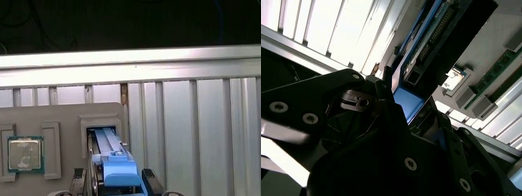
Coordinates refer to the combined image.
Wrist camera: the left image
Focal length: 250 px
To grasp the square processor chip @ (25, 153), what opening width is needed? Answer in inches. 1.4 inches.
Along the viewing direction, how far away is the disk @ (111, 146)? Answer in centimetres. 17.1 centimetres.
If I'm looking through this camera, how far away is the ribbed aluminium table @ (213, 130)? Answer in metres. 0.283 metres.
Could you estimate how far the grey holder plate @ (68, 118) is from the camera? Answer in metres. 0.266 metres.
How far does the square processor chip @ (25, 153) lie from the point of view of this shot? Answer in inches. 9.9 inches.
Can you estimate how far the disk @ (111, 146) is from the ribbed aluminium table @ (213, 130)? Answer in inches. 6.5 inches.
